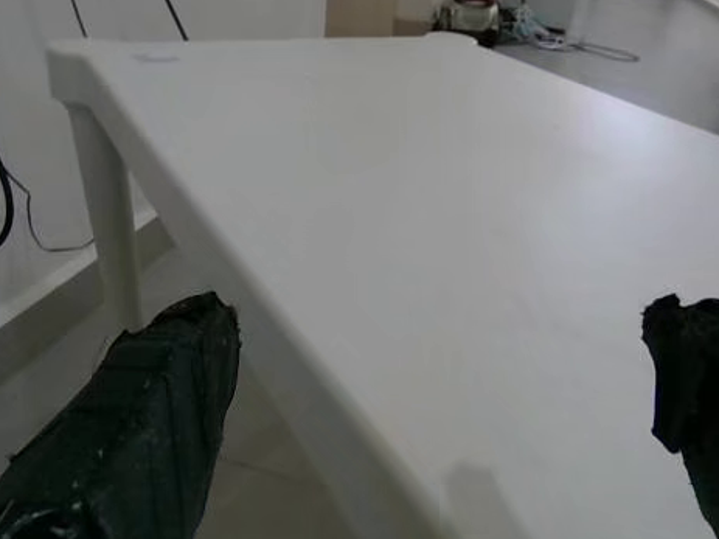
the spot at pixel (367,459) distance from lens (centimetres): 16.4
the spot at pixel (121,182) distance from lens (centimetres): 51.9
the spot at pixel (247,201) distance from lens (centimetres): 27.1
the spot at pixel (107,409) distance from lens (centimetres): 7.0
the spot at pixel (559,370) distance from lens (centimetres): 19.2
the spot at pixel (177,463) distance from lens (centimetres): 8.1
